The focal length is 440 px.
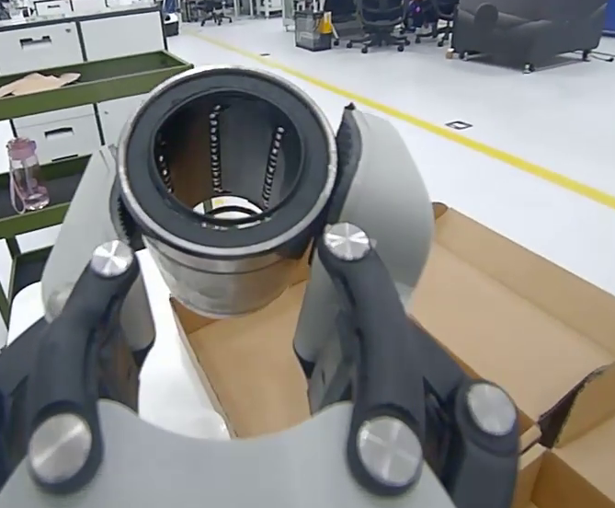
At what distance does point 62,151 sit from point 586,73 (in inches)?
132.83

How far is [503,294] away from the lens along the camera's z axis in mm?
595

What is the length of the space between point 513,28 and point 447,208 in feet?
10.30

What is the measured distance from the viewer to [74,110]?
1.79 m

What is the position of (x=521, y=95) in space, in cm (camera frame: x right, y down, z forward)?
(133.8, -97.8, 276.4)

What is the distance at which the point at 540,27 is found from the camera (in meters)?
2.96

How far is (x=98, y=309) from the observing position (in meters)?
0.08

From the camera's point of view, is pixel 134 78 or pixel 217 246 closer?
pixel 217 246

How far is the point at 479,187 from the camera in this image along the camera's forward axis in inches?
75.40

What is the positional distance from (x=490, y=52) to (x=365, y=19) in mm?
1303

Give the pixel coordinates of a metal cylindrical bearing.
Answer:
(225,193)

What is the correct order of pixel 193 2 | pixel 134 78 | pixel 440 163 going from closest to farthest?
1. pixel 134 78
2. pixel 440 163
3. pixel 193 2

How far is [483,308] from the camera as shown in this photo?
1.787ft

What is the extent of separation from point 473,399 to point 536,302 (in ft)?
1.87

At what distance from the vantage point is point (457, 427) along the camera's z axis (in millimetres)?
77

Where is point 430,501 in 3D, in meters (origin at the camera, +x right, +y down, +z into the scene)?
(0.015, 0.030, 0.064)

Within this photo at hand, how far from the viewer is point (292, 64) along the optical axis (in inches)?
149.38
